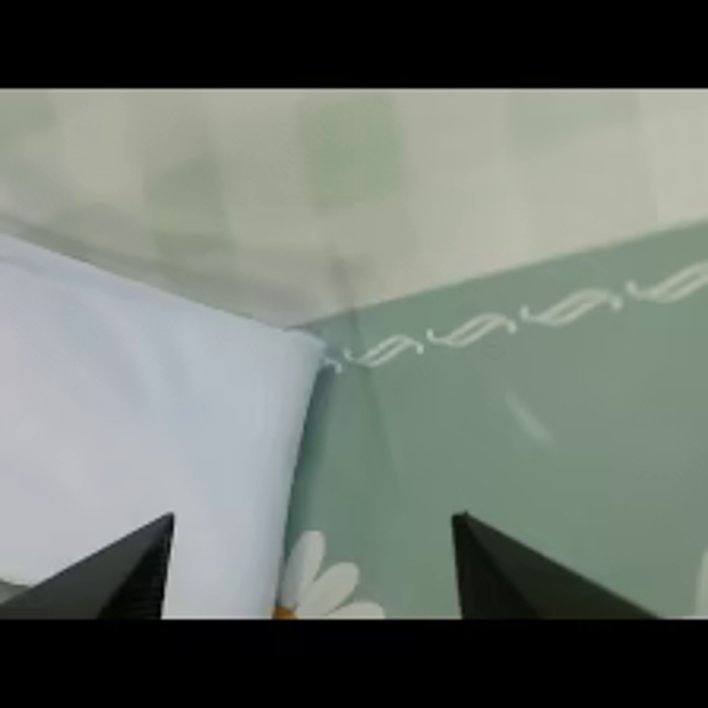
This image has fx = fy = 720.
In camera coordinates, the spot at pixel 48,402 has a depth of 334 millimeters.
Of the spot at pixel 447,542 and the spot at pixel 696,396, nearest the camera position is the spot at pixel 696,396.
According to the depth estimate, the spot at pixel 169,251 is 328 millimeters from the camera.
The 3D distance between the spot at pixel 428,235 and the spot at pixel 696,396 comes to 109 millimeters.
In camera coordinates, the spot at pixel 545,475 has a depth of 269 millimeters.
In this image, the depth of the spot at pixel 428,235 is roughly 276 millimeters.
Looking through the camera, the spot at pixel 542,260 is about 259 millimeters away.
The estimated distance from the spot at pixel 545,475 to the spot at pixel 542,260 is 79 millimeters.
